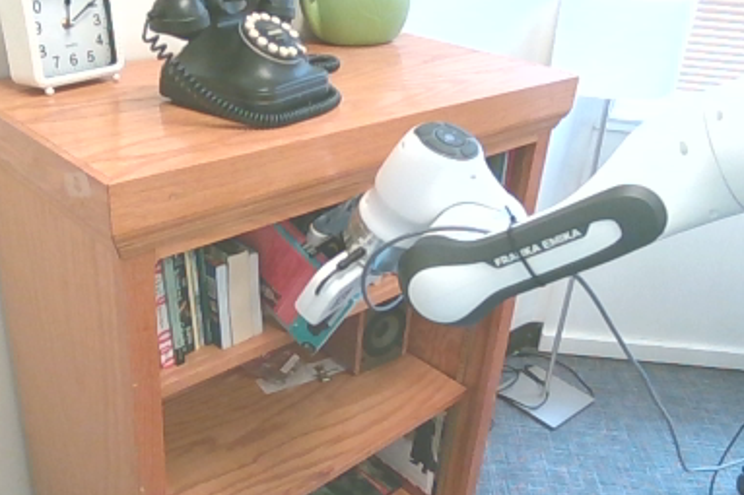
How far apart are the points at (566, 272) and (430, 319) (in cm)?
14.1
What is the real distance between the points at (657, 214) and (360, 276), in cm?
33.5
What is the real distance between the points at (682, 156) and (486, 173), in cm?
20.3
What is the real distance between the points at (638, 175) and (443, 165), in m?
0.192
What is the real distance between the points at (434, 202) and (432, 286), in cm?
10.7
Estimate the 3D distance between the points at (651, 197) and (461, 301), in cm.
19.2
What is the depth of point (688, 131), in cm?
64.5
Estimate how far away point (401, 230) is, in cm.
85.6
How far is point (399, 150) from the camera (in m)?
0.821
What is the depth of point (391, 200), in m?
0.835
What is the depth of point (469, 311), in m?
0.758
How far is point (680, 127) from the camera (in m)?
0.651
